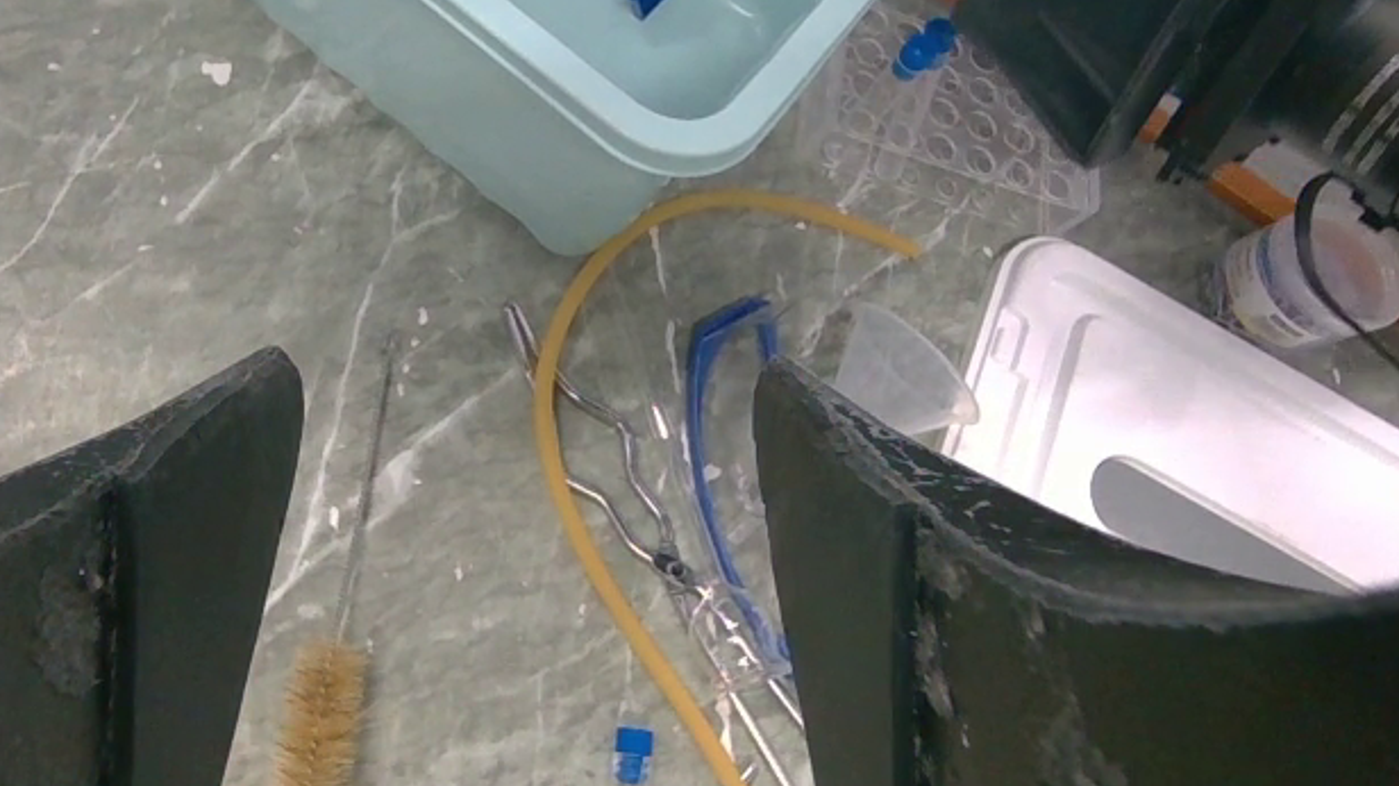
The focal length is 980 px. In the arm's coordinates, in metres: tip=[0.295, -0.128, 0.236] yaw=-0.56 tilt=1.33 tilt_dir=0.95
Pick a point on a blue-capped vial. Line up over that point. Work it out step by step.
Blue-capped vial: at (630, 739)
Where the gripper would land: (404, 569)
Gap right in the picture ≈ 0.080 m
Gap up in the picture ≈ -0.055 m
Picture right, in the arm's axes = (cos(yaw), sin(yaw)) = (cos(-0.56), sin(-0.56)) = (0.847, -0.531)
Picture up, in the arm's axes = (-sin(yaw), cos(yaw)) = (0.531, 0.847)
Move = gap right × picture right + gap up × picture up = 0.080 × (0.847, -0.531) + (-0.055) × (0.531, 0.847) = (0.039, -0.089) m
New position = tip + move = (0.295, -0.128) + (0.039, -0.089) = (0.334, -0.217) m
Length of the move = √(0.039² + (-0.089)²) = 0.097 m
Lined up before the move (within 0.02 m)? 0.097 ≥ 0.02, so no
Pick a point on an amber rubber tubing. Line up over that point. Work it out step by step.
Amber rubber tubing: at (711, 201)
Where the gripper would land: (404, 569)
Gap right in the picture ≈ 0.120 m
Gap up in the picture ≈ 0.158 m
Picture right, in the arm's axes = (cos(yaw), sin(yaw)) = (cos(-0.56), sin(-0.56)) = (0.847, -0.531)
Picture up, in the arm's axes = (-sin(yaw), cos(yaw)) = (0.531, 0.847)
Move = gap right × picture right + gap up × picture up = 0.120 × (0.847, -0.531) + 0.158 × (0.531, 0.847) = (0.186, 0.070) m
New position = tip + move = (0.295, -0.128) + (0.186, 0.070) = (0.481, -0.058) m
Length of the move = √(0.186² + 0.070²) = 0.199 m
Lined up before the move (within 0.02 m)? 0.199 ≥ 0.02, so no
